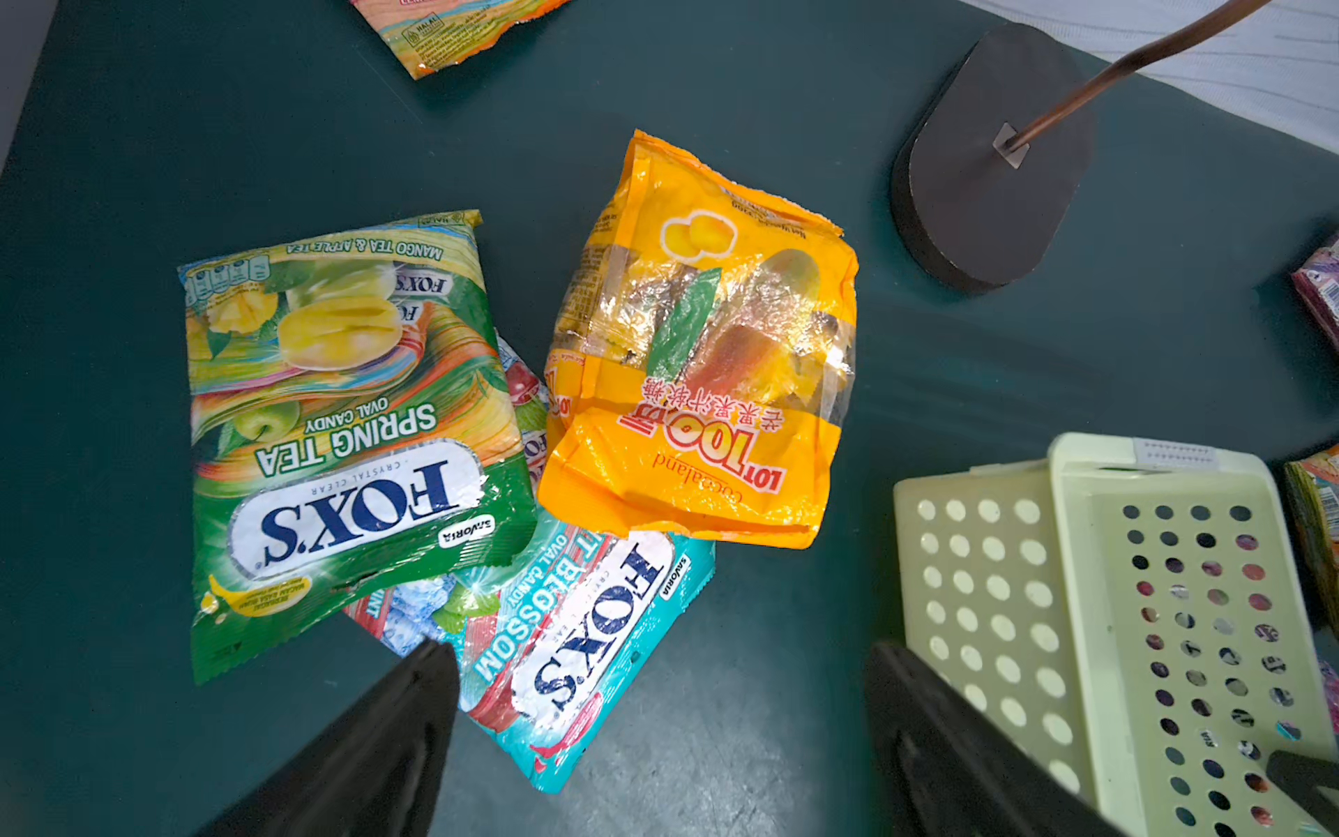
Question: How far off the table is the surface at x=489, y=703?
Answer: 1.6 centimetres

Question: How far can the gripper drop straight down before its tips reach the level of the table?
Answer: 15.2 centimetres

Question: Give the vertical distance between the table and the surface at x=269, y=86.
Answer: 0.0 centimetres

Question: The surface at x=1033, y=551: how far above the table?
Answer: 9.3 centimetres

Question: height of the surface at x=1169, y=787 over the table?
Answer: 5.2 centimetres

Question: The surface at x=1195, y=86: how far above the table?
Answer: 0.0 centimetres

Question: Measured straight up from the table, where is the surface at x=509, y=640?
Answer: 1.8 centimetres

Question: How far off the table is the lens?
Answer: 25.1 centimetres

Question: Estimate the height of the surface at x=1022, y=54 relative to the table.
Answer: 1.8 centimetres

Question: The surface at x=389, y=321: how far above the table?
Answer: 2.9 centimetres

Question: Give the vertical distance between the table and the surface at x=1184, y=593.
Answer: 6.2 centimetres

